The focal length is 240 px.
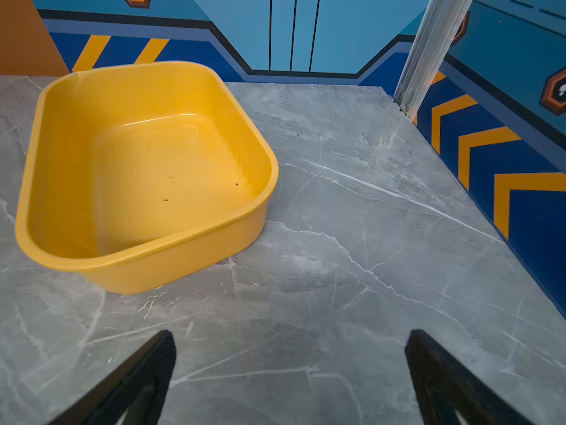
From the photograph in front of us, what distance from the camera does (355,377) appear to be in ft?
0.53

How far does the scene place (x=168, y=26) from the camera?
0.36 meters

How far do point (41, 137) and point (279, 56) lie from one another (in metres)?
0.34

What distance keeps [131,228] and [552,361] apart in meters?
0.35

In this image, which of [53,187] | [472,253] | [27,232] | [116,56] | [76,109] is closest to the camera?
[27,232]

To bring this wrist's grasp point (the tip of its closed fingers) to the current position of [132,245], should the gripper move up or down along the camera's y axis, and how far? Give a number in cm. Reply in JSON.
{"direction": "up", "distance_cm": 2.2}

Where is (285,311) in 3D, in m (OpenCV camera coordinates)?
(0.002, 0.071, 0.185)

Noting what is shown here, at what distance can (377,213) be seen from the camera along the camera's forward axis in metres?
0.25

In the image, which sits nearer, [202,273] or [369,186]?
[202,273]

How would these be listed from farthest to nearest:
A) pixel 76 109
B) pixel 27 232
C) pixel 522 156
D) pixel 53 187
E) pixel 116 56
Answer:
pixel 116 56 > pixel 522 156 > pixel 76 109 > pixel 53 187 > pixel 27 232

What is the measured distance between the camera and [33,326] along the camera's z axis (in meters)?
0.17

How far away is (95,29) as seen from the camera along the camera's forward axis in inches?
13.90

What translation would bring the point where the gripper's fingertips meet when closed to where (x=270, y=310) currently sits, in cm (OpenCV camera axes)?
(-1.1, 2.2, 8.9)

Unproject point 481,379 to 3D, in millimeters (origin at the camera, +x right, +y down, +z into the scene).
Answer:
(140, 110, 166)

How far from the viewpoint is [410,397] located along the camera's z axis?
0.517ft

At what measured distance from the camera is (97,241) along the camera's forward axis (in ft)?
0.67

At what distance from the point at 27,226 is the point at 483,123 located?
482mm

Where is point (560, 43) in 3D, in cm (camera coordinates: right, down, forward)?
(29.3, -16.6, 23.7)

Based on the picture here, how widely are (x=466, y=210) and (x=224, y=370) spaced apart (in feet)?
0.94

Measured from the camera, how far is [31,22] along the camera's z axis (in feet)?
1.12

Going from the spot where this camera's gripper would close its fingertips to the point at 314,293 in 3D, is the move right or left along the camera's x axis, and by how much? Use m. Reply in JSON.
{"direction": "right", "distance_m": 0.024}

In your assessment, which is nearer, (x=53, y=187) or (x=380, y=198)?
(x=53, y=187)

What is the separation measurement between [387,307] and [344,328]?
41mm

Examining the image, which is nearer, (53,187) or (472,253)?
(53,187)

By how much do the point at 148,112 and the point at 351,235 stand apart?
284 mm

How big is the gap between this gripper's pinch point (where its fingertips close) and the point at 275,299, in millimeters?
96

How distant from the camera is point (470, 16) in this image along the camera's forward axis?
1.094ft
